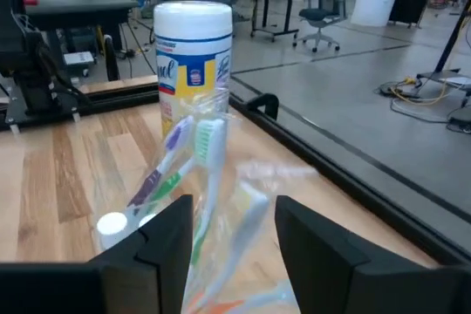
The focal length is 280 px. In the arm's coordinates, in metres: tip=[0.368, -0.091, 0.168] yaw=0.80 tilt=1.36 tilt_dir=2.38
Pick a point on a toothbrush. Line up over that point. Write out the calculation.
Toothbrush: pixel (179, 135)
Where the gripper would land: below the picture
Error right in the picture ≈ -0.032 m
Error up in the picture ≈ 0.096 m
Picture right, in the arm's axes = (cos(yaw), sin(yaw)) = (cos(0.80), sin(0.80)) = (0.697, 0.717)
Picture up, in the arm's axes = (-sin(yaw), cos(yaw)) = (-0.717, 0.697)
Move = error right × picture right + error up × picture up = -0.032 × (0.697, 0.717) + 0.096 × (-0.717, 0.697) = (-0.091, 0.044) m
Target = tip + move = (0.368, -0.091) + (-0.091, 0.044) = (0.277, -0.047) m
Length of the move = √((-0.091)² + 0.044²) = 0.101 m
Already lined up (within 0.02 m)? 0.101 ≥ 0.02, so no
